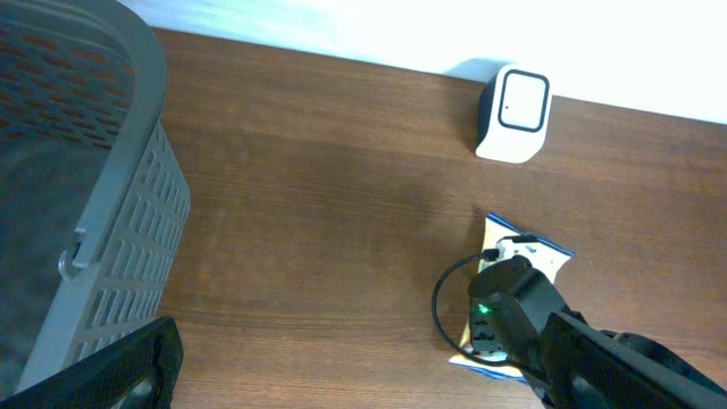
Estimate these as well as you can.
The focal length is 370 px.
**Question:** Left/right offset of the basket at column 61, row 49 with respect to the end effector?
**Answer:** Left 24.2 cm

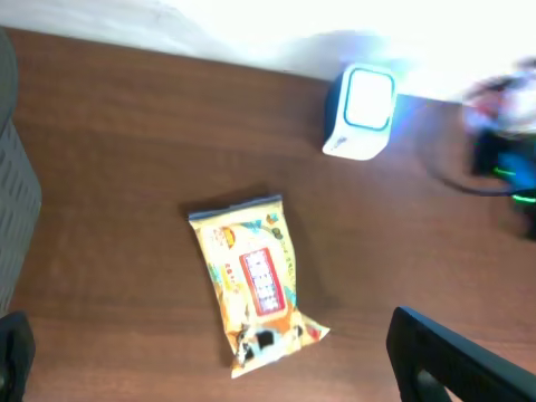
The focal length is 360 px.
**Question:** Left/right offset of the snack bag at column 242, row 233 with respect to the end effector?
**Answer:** Right 3.9 cm

